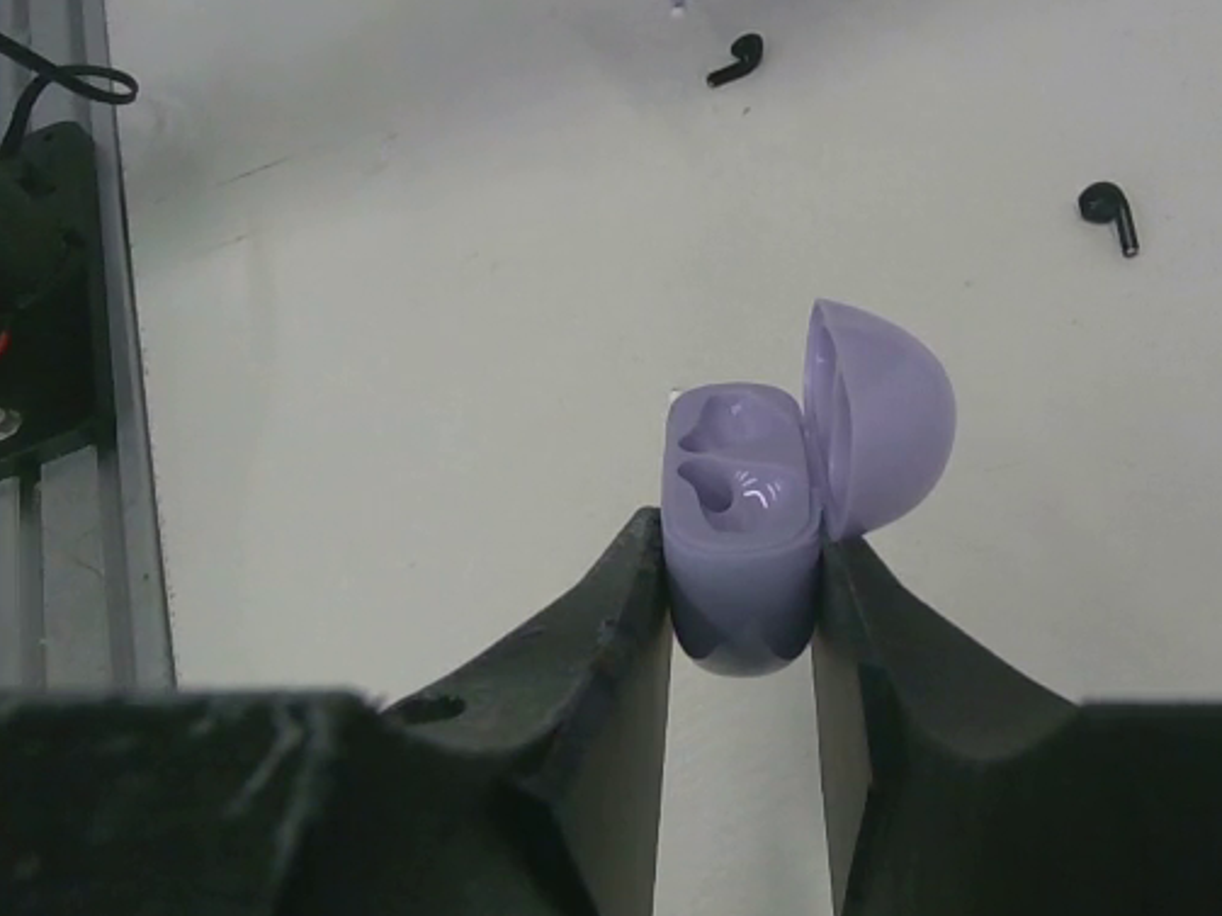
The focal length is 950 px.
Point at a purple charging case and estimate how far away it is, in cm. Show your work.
Pixel: (764, 475)
Opposite edges: (671, 609), (896, 329)
Span in pixels = √((896 − 671)² + (609 − 329)²) = 359 px
Actual span ≈ 4.9 cm
Distance from the camera = focal length × actual span ÷ span in pixels = 950 × 4.9 ÷ 359 = 13.0 cm
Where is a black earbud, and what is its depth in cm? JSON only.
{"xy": [1104, 205], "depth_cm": 35.8}
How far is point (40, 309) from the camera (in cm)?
38.7
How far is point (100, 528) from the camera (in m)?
0.340
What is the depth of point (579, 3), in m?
0.472
